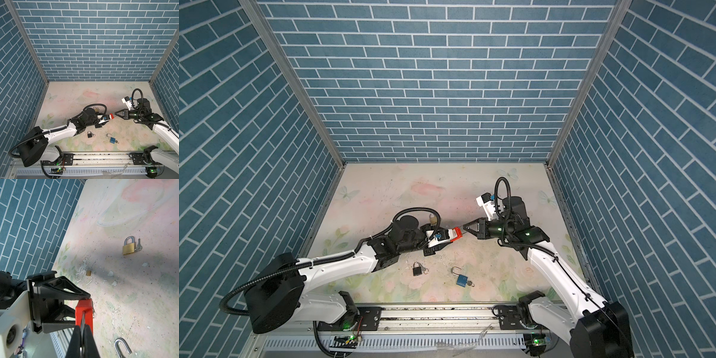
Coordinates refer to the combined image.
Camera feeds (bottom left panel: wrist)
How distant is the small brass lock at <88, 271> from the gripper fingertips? The small brass lock at <88, 271> sits 12.4 in from the gripper's fingertips.
